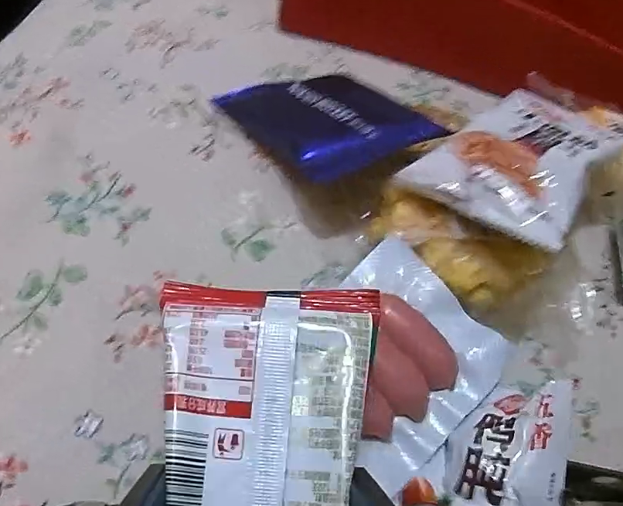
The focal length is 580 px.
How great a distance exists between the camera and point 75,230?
8.80 inches

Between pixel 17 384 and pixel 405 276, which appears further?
pixel 405 276

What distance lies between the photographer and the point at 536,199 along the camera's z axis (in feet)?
0.740

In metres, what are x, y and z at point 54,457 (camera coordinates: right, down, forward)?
(-0.084, 0.065, 0.166)

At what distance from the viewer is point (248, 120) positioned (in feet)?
0.899

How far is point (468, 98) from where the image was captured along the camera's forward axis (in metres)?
0.350

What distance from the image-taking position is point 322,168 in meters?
0.237

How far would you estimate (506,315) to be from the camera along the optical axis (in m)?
0.247

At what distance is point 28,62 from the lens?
0.290 meters

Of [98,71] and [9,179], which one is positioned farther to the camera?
[98,71]

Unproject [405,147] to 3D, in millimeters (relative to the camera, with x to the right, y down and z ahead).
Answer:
(41, -47, 249)

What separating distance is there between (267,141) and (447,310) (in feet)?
0.370

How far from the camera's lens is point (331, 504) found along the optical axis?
0.136m

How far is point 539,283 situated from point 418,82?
0.152 m

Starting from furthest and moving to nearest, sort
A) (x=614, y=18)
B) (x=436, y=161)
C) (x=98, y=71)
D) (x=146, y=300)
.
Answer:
(x=614, y=18), (x=98, y=71), (x=436, y=161), (x=146, y=300)

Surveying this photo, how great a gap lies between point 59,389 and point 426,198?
0.161 meters

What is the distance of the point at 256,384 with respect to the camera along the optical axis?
147mm

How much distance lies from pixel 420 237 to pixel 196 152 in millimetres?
111

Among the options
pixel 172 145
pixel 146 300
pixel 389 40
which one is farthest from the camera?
pixel 389 40

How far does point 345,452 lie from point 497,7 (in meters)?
0.282

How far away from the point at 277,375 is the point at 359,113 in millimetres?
157

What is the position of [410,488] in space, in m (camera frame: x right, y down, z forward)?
(0.033, 0.075, 0.175)
